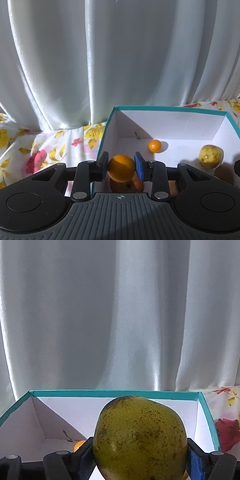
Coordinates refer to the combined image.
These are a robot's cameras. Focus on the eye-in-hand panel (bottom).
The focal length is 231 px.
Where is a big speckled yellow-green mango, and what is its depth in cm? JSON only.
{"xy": [140, 446], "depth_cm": 10.2}
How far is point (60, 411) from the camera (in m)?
0.375
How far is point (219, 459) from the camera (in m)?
0.088
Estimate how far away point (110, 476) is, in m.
0.108
